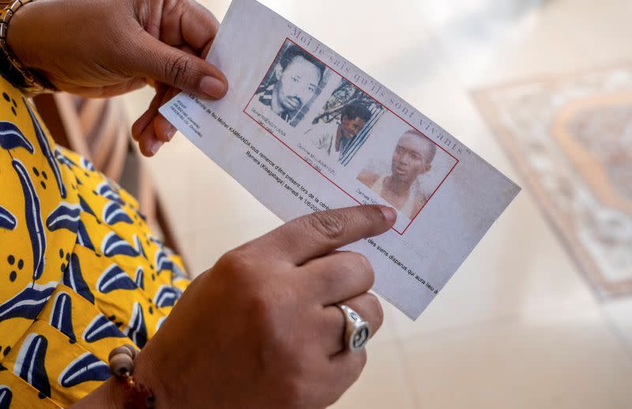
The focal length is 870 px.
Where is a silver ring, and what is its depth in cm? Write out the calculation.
Pixel: (354, 329)
Edges: (346, 305), (360, 350)
Size in the image = sqrt((360 - 346)^2 + (350 - 305)^2) = 47 px
True size: about 2.5 cm
Distance from the camera = focal length * true size / size in the image = 870 * 2.5 / 47 = 46.3 cm
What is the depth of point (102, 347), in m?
0.54
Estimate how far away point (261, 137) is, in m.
0.57
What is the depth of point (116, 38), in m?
0.57
